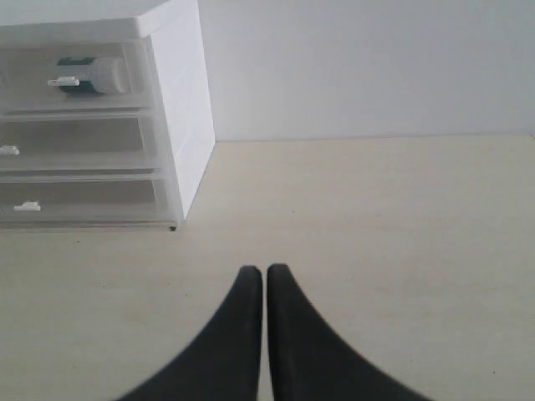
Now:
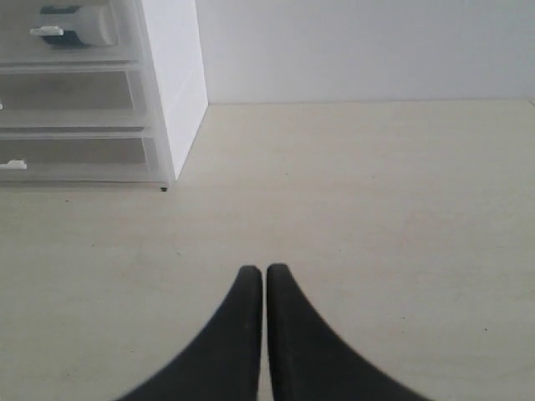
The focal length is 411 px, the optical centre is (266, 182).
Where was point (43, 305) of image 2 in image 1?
[53, 349]
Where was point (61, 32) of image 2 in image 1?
[77, 83]
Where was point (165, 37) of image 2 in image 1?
[175, 83]
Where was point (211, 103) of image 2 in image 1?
[218, 140]
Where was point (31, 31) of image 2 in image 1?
[48, 82]
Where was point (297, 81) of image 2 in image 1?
[301, 119]
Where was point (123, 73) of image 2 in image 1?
[135, 118]
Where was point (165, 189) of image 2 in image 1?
[173, 228]
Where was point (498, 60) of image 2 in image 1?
[498, 97]
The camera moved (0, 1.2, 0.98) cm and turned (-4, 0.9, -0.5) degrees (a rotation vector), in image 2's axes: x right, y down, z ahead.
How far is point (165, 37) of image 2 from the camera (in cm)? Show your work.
Same point in image 1: (175, 83)
Lens distortion: small
With the camera's turn undone = (175, 83) rotated by (4, -0.9, 0.5) degrees = (167, 51)
Disparity in y = 51 - 37 = 14 px
Pixels from centre = 51 - 182 = -131 px
Depth = (focal length · move down - pixels from centre · move ahead) / disparity = (411 · 1.2 - (-131) · 0.98) / 14 = (493.2 - (-128.38)) / 14 = 621.58 / 14 = 44.4 cm
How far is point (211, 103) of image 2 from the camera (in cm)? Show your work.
Same point in image 1: (218, 140)
Lens distortion: small
With the camera's turn undone = (218, 140) rotated by (4, -0.9, 0.5) degrees = (211, 110)
Disparity in y = 110 - 103 = 7 px, too small to triangulate
Depth ≈ 67.5 cm
